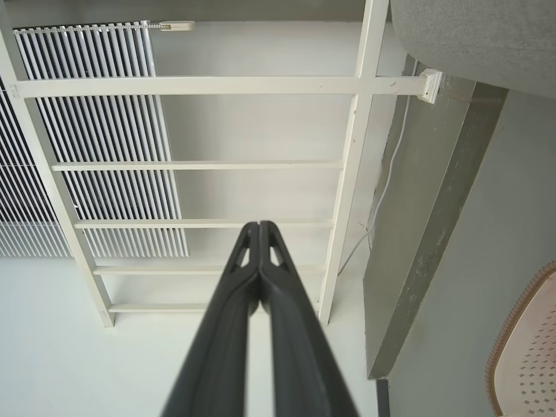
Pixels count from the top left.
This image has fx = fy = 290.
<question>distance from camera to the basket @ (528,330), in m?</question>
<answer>Maybe 0.417 m.</answer>
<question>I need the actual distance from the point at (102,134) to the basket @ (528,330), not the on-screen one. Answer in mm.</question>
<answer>The distance is about 986 mm.</answer>
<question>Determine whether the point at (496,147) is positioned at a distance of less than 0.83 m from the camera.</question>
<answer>yes</answer>
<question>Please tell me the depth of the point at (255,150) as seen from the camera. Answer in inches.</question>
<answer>Estimated at 39.4 in.</answer>
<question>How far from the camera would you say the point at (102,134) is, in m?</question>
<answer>Roughly 0.751 m.</answer>
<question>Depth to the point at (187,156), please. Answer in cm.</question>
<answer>99.6 cm.</answer>
